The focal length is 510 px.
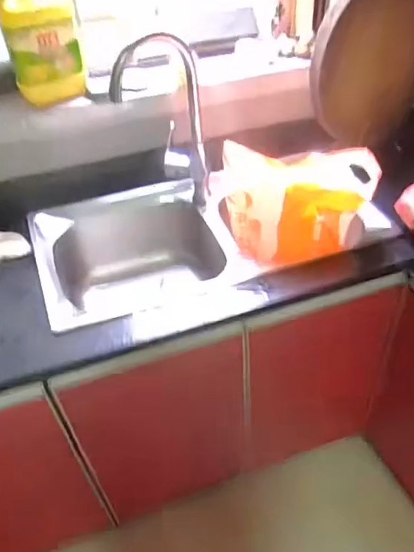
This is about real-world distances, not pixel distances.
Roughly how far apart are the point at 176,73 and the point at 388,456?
3.809ft

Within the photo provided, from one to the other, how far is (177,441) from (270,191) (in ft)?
2.14

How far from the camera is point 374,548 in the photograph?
1.33 metres

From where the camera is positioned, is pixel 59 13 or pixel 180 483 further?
pixel 180 483

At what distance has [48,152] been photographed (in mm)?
1390

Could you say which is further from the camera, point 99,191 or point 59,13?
point 99,191

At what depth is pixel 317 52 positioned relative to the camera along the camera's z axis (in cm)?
117.9

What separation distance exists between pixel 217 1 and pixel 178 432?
111.0 centimetres

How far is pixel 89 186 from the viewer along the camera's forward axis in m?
1.27

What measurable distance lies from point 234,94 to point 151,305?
23.30 inches

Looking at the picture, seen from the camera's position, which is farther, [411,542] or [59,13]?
[411,542]

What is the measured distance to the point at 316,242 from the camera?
110.1cm

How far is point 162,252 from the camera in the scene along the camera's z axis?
1356 millimetres

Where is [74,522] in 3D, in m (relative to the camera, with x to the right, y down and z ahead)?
(-0.334, 0.620, 1.232)

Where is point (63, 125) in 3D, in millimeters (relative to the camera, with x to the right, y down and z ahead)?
(-348, -358, 1368)

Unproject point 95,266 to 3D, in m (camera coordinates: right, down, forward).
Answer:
(-0.276, -0.016, 1.323)

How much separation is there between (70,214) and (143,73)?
15.17 inches

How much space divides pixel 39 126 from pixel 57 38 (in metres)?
0.25

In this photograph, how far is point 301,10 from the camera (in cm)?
146.7

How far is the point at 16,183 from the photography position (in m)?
1.22

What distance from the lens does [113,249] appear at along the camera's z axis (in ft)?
4.37
